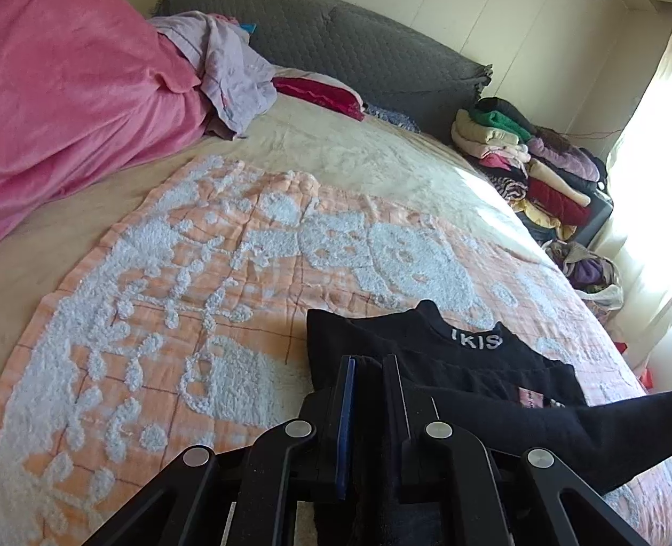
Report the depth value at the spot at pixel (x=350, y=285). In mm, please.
Roughly 383 millimeters.
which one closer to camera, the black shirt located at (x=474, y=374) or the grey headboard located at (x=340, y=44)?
That's the black shirt.
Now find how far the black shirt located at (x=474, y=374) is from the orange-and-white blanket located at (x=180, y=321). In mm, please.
Estimated: 287 millimeters.
